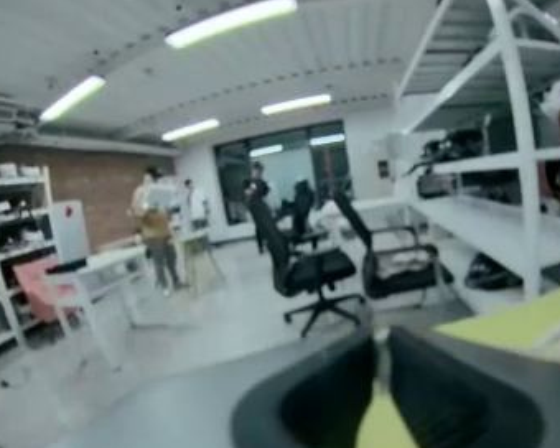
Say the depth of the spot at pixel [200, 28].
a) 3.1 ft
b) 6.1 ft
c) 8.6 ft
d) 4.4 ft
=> b)
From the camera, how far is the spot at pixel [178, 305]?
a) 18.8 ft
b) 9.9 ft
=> b)
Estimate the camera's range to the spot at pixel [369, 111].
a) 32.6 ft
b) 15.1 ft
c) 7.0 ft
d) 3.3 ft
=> b)
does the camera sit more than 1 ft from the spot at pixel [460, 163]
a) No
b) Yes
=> b)
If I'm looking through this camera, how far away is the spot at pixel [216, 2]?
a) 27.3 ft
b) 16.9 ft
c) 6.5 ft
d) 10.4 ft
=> c)
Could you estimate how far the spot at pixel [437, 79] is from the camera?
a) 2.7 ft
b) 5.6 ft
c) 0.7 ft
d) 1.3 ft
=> b)
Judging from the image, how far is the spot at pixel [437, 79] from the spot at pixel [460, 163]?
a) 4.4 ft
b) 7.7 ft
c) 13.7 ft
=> a)
